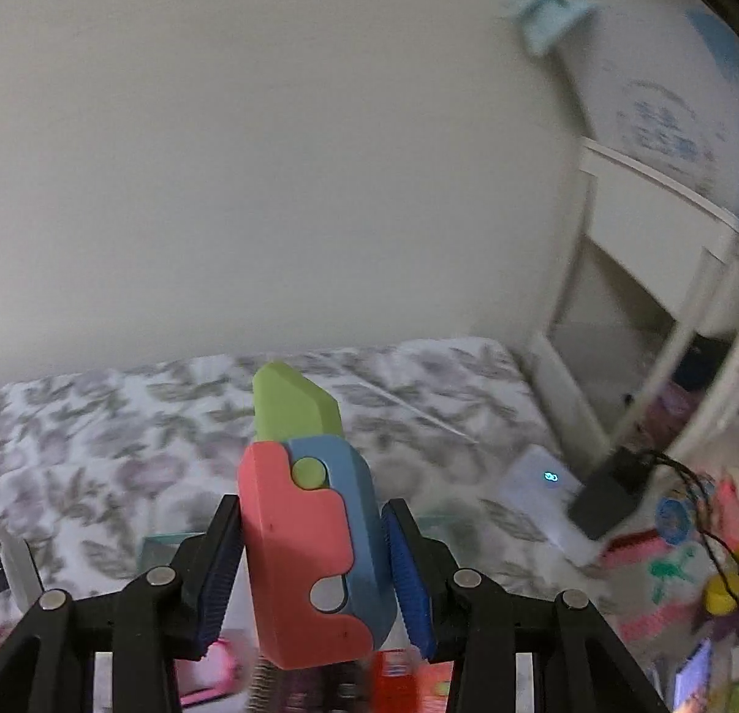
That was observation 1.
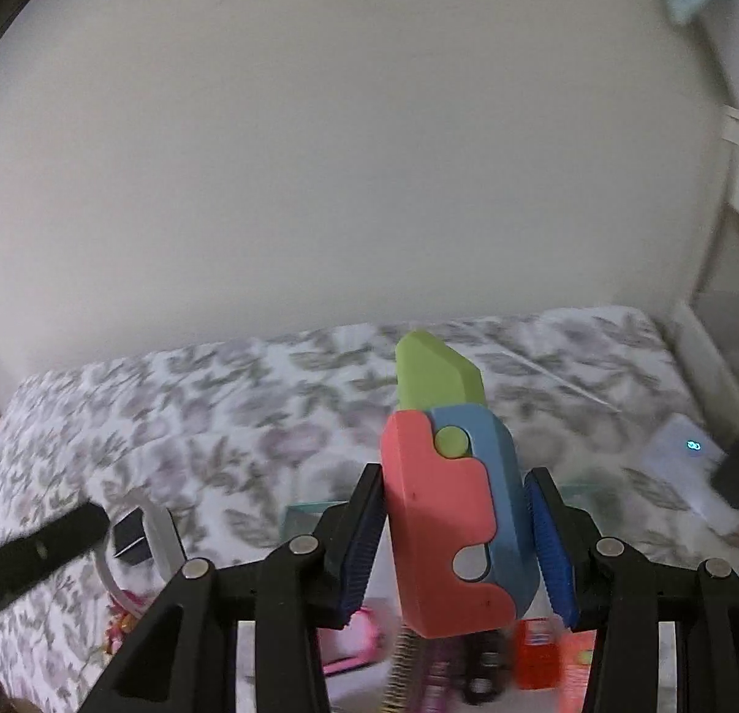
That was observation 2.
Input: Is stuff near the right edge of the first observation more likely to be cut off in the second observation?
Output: Yes
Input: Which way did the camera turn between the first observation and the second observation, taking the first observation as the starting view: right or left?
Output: Left
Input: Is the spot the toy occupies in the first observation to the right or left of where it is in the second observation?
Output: Left
